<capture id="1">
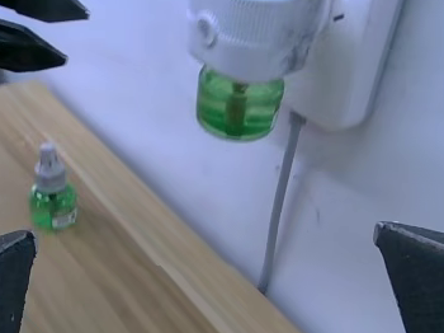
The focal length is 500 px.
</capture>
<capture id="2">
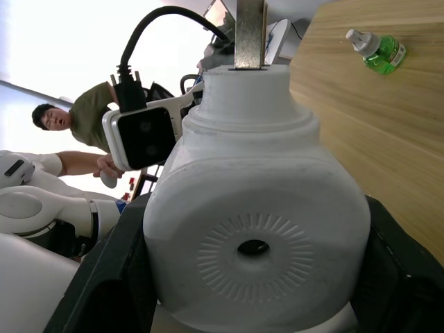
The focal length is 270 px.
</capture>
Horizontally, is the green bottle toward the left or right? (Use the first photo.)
left

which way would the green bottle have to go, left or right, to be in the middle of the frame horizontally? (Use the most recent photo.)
left

